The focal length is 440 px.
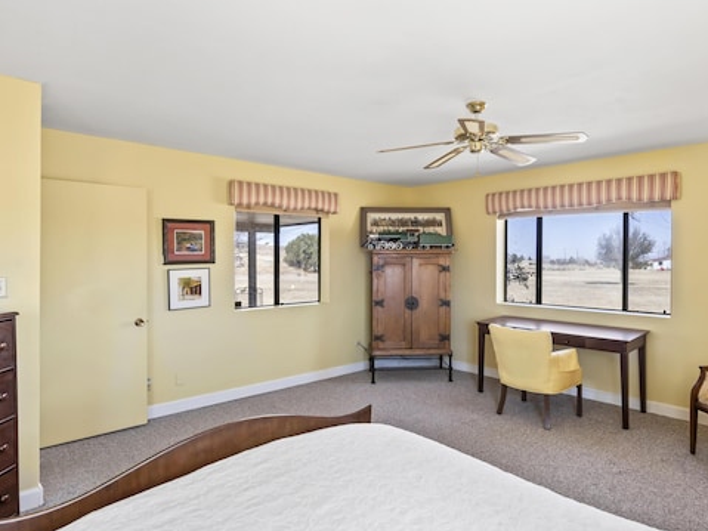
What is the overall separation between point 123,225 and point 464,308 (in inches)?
147

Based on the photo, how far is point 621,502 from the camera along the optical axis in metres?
2.49

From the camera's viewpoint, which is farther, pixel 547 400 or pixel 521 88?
pixel 547 400

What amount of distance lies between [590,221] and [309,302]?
319 cm

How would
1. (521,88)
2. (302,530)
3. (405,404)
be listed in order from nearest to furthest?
(302,530)
(521,88)
(405,404)

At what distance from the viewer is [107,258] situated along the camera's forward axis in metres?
3.73

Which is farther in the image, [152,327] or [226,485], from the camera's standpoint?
[152,327]

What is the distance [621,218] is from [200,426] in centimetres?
435

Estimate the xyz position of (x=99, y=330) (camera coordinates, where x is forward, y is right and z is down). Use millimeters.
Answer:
(3719, -2008, 514)

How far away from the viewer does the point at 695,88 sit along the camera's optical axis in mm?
2337

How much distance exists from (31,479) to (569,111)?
395 cm

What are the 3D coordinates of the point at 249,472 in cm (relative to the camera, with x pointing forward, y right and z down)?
(145, -33, 66)

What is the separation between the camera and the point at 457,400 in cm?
433

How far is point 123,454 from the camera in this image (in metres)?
3.36

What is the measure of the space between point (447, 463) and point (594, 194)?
11.6ft

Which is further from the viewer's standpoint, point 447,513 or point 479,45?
point 479,45

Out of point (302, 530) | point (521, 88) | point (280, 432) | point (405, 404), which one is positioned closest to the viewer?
point (302, 530)

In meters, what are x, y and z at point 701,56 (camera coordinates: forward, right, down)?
(1.97, 1.67, -1.00)

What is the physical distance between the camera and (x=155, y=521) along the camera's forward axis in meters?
1.21

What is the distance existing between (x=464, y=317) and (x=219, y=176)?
322 centimetres

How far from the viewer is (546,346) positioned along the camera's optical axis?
3.49 meters

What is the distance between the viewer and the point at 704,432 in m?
3.36

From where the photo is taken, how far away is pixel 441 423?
375 cm
